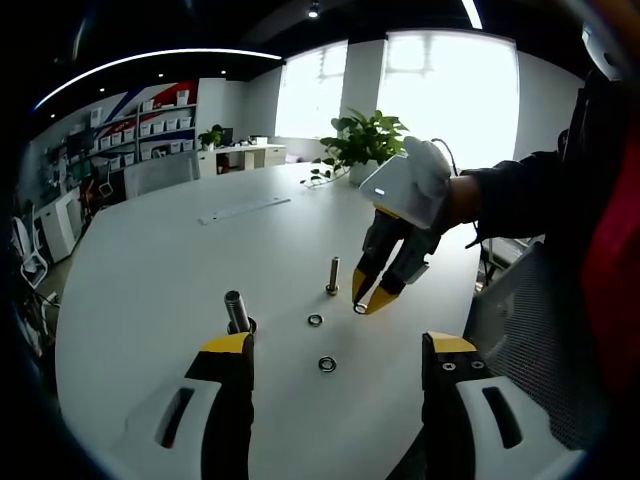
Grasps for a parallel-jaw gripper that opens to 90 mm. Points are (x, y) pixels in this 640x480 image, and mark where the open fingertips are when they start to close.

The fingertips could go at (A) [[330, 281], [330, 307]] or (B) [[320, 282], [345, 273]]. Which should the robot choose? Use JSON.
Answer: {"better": "B", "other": "finger_hits_object"}

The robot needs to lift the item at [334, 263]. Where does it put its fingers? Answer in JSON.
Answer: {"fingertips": [[318, 282], [347, 272]]}

